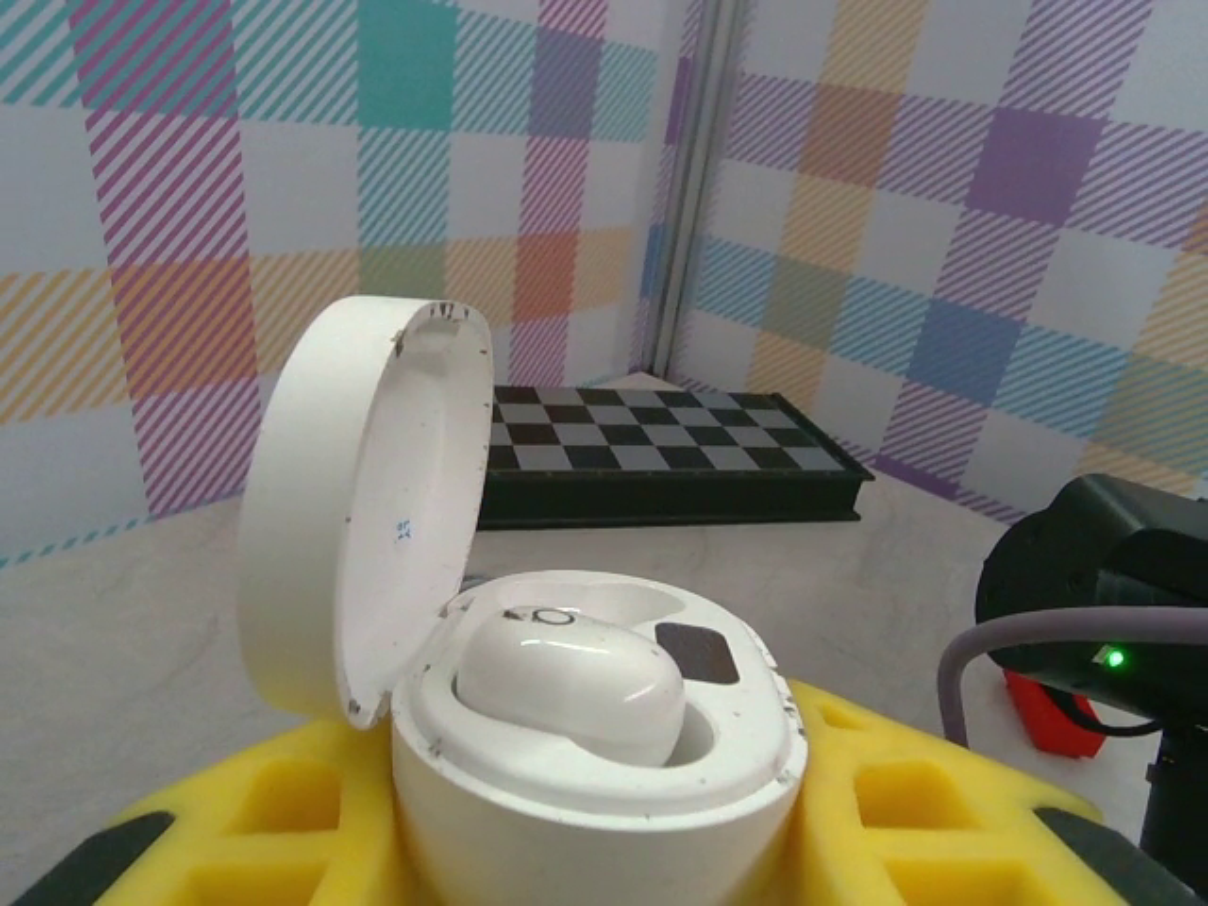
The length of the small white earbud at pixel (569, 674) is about 0.02m.
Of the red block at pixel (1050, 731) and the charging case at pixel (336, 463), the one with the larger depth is the red block.
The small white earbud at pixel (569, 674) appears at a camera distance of 0.06m.
